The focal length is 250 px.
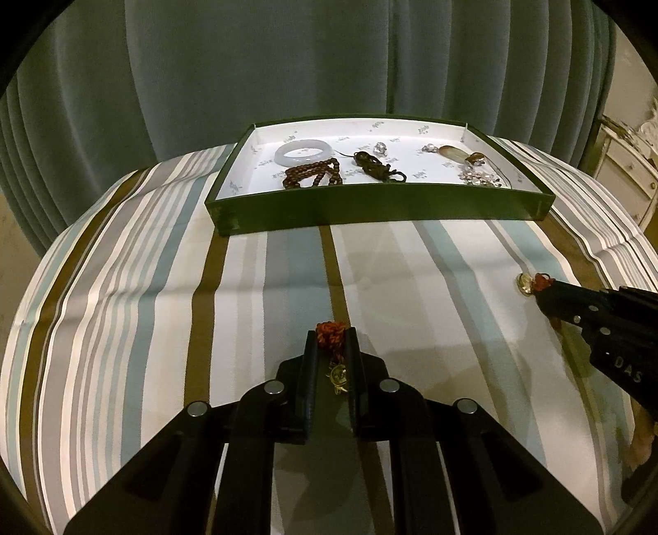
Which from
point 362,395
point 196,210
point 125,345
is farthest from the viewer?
point 196,210

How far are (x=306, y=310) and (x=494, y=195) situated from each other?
0.177 meters

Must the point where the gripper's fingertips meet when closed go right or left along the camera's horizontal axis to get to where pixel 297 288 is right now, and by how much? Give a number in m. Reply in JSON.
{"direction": "left", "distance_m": 0.022}

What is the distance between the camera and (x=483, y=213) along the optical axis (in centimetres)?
19.1

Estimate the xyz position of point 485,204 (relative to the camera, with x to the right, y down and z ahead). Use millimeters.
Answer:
(130, -58, 182)

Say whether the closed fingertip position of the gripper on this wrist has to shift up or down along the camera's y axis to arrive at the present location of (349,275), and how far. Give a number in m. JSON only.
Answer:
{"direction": "up", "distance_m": 0.033}

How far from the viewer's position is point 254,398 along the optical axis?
0.238ft

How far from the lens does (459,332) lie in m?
0.130

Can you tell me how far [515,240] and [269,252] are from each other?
208 mm

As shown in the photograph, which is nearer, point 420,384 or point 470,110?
point 420,384

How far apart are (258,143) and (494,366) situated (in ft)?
1.181

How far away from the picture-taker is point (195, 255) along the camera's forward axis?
180 millimetres

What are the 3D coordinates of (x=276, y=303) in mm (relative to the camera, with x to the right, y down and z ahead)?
(-35, 19, 148)

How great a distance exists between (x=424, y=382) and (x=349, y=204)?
0.420ft

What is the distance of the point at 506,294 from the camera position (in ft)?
0.475

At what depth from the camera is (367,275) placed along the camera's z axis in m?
0.160

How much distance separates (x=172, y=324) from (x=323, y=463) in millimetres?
122

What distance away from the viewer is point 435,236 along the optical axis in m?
0.184

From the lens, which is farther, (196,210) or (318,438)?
(196,210)

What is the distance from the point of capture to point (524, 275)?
0.490ft

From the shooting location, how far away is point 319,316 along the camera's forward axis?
0.142 metres

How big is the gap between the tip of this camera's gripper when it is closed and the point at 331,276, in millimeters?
44

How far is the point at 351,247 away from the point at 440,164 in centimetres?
18.2

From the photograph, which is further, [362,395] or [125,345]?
[125,345]

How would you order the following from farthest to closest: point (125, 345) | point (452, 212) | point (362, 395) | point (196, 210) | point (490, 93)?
point (490, 93), point (196, 210), point (452, 212), point (125, 345), point (362, 395)

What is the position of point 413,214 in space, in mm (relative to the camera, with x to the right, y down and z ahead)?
(64, -46, 190)

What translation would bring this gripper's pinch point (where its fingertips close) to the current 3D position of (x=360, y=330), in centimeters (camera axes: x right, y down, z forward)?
(1.5, -0.3, 0.5)
